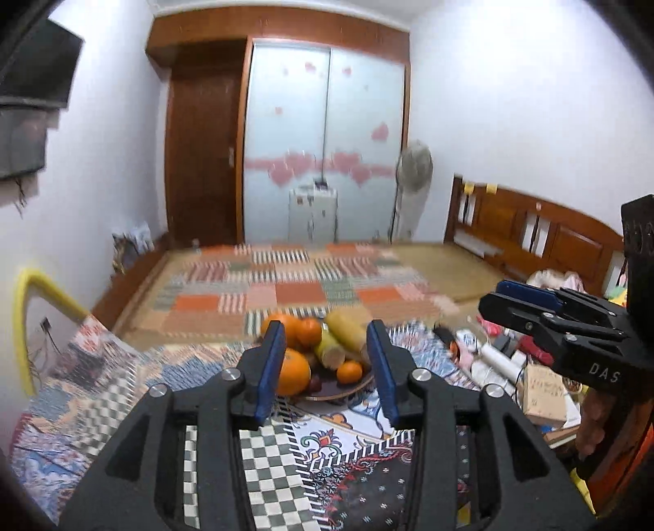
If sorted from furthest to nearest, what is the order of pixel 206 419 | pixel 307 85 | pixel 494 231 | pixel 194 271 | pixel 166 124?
pixel 166 124 > pixel 307 85 > pixel 494 231 > pixel 194 271 > pixel 206 419

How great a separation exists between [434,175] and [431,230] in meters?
0.47

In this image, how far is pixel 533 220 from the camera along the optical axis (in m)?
1.05

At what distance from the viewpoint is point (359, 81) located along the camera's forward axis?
1.87 m

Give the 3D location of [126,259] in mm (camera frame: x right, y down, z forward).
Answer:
(-1490, -25, 1415)

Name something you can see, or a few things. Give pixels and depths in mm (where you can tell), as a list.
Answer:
- big orange (292, 371): 272 mm
- patterned tablecloth (286, 462): 209 mm
- yellow tube (20, 310)
- dark red fruit (314, 383): 304 mm

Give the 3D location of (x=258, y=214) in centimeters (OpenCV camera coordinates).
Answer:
(-61.8, -43.3, 214.5)

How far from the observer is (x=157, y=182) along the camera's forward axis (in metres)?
2.24

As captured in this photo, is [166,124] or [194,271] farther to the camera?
[166,124]

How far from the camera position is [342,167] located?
2.16m

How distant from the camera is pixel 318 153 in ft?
6.80

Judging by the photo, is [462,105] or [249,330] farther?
[462,105]

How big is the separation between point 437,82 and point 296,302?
209.5cm

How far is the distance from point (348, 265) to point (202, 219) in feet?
6.78

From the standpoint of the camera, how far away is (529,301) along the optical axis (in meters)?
0.14

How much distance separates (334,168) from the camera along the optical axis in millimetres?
2150

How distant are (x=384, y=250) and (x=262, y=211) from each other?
1188mm

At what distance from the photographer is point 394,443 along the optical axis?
0.23 m
